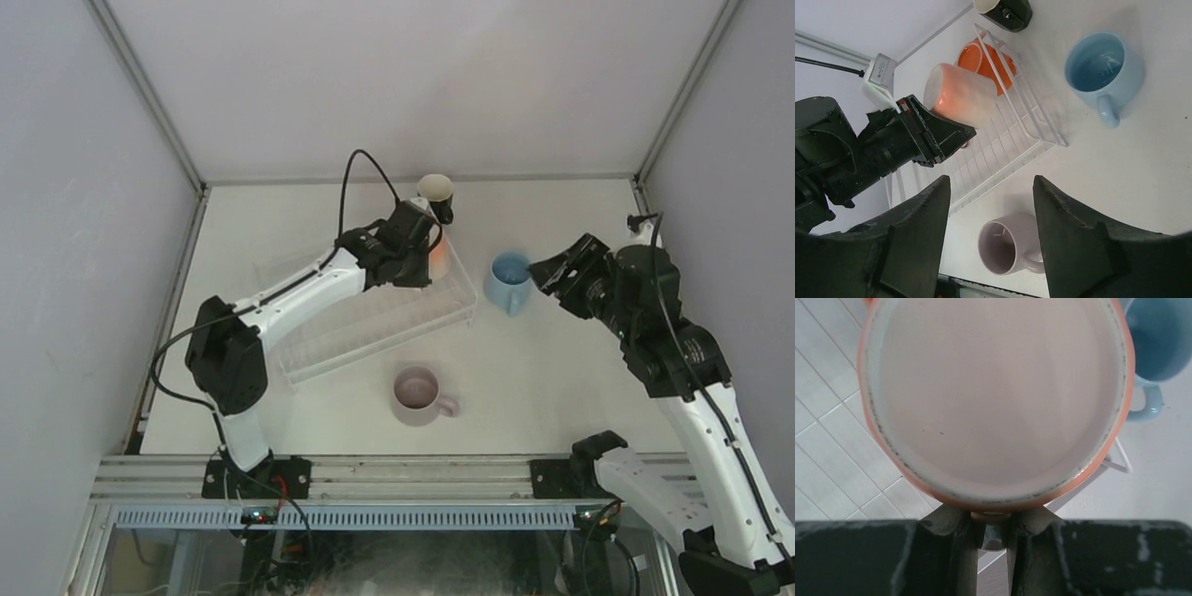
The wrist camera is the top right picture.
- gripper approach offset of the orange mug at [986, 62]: 0.31 m.
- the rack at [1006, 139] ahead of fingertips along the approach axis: 0.27 m.
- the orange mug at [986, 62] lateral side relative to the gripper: Left.
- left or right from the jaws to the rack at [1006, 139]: Right.
